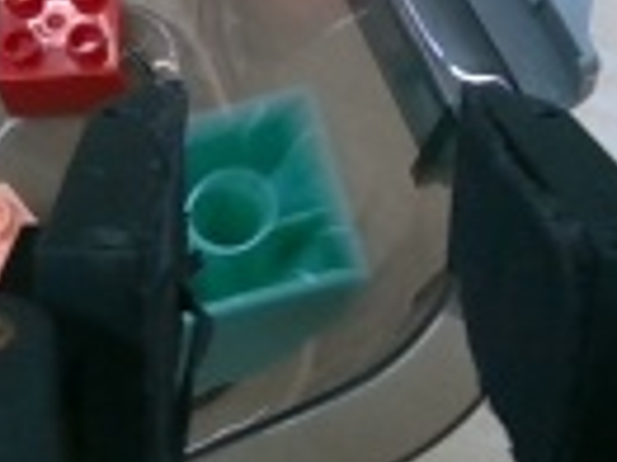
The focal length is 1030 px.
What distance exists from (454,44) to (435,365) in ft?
0.15

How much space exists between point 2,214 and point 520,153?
0.17 metres

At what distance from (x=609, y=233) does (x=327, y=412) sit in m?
0.05

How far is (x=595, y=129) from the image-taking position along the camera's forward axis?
0.27 m

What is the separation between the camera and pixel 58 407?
6.7 cm

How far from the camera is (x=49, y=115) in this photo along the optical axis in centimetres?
26.0

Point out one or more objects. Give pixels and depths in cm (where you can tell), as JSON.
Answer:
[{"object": "green block", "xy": [275, 228]}, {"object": "red brick", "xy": [58, 35], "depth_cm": 24.7}]

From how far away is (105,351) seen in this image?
3.00 inches

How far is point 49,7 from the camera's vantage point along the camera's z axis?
0.25 meters

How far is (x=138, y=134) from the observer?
0.304 ft

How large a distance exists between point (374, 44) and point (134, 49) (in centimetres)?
13.7

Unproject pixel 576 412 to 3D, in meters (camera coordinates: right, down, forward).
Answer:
(0.019, 0.013, 0.078)

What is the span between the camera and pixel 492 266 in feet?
0.29

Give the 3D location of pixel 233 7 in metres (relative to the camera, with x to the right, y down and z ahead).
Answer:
(-0.017, -0.051, 0.227)

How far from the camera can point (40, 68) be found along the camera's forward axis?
0.24 m
